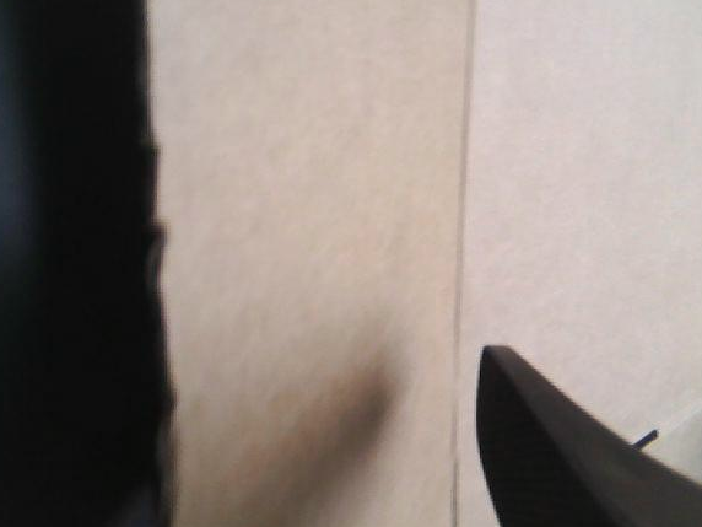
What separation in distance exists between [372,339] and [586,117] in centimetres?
8.5

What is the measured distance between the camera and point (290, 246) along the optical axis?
0.383 feet

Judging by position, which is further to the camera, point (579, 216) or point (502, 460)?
point (579, 216)

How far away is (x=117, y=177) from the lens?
9.4cm

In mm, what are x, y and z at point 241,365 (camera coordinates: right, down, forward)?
(-20, 19, 115)

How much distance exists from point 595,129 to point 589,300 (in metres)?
0.052

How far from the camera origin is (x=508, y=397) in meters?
0.100

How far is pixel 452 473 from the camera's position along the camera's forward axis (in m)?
0.166

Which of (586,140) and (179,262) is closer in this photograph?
(179,262)

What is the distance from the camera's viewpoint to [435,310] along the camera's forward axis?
146 mm

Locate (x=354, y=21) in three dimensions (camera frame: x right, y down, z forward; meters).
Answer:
(0.001, -0.046, 0.113)

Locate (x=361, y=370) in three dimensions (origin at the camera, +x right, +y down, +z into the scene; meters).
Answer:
(0.002, 0.024, 0.135)

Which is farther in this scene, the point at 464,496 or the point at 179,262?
the point at 464,496

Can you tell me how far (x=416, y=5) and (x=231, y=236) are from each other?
0.060 metres

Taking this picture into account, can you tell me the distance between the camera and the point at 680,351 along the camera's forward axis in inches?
9.13

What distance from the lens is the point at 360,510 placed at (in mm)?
145

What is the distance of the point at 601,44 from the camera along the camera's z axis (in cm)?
15.9

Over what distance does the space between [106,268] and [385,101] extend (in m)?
0.062

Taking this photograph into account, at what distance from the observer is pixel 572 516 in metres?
0.076

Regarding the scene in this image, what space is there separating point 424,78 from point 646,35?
84 mm

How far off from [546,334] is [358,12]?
108mm
